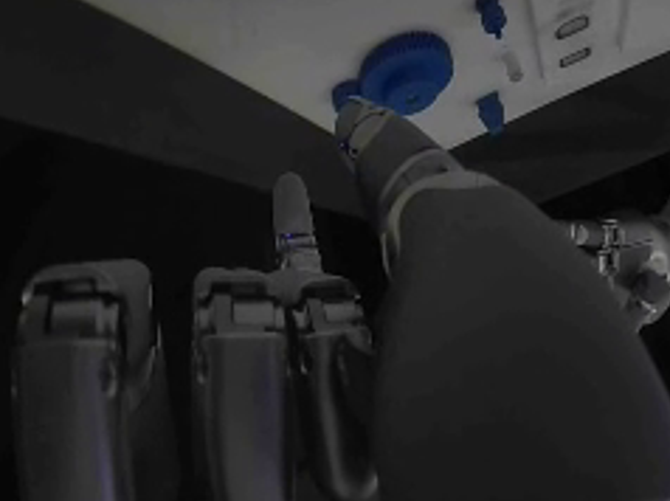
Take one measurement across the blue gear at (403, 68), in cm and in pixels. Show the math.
True span ~ 4.9 cm
Opposite edges: (380, 45), (435, 100)
Apparent span = sqrt((435 - 380)**2 + (100 - 45)**2) = 78 px
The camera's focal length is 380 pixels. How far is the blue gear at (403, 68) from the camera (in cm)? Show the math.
Distance from the camera = focal length * true span / apparent span = 380 * 4.9 / 78 = 23.9 cm
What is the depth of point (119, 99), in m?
0.191
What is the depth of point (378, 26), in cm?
20.0
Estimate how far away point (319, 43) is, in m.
0.201
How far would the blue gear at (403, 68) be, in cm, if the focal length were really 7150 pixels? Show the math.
Distance from the camera = focal length * true span / apparent span = 7150 * 4.9 / 78 = 449.2 cm
